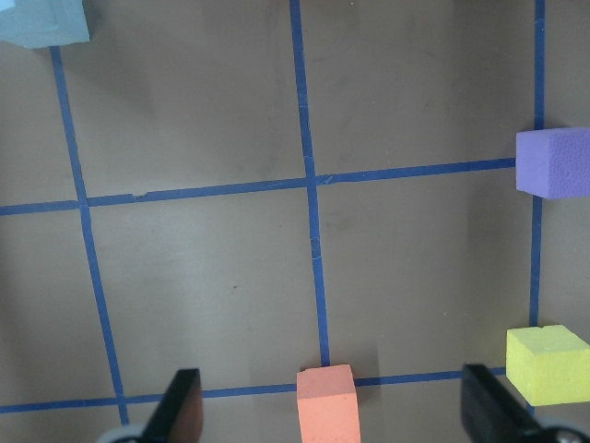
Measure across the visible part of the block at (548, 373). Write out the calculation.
Actual size ~ 8.3 cm
Edge pixels: (548, 326), (548, 404)
Size in the image = 404 - 326 = 78 px
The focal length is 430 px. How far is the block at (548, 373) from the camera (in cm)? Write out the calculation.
Depth = focal length * actual size / size in the image = 430 * 8.3 / 78 = 45.8 cm
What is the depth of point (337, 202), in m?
0.455
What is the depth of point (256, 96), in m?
0.433
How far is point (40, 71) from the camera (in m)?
0.430
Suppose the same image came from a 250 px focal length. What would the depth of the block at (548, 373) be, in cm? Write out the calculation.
Depth = focal length * actual size / size in the image = 250 * 8.3 / 78 = 26.6 cm
